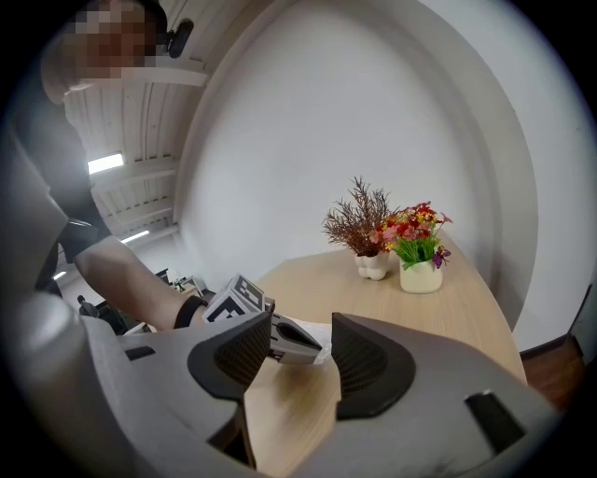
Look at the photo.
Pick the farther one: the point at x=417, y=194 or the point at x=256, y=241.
The point at x=256, y=241
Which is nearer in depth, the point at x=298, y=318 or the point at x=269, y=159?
The point at x=298, y=318
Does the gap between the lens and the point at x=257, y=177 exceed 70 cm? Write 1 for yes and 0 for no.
1
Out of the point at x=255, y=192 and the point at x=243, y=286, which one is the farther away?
The point at x=255, y=192
